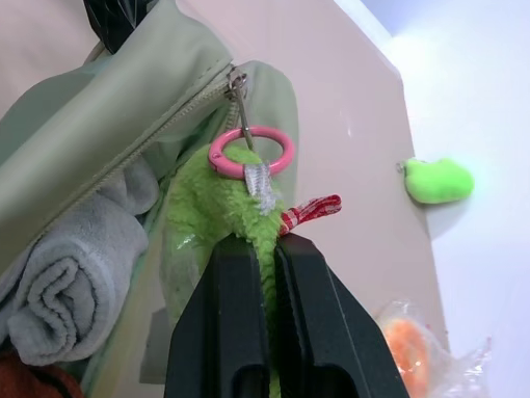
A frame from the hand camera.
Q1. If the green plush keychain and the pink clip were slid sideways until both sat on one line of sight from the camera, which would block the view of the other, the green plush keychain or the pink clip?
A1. the pink clip

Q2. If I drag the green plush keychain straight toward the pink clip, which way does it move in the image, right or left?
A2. left

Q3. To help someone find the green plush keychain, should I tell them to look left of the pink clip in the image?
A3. no

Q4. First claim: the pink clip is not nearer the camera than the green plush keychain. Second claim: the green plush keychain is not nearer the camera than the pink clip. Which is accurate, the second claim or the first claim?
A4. the second claim

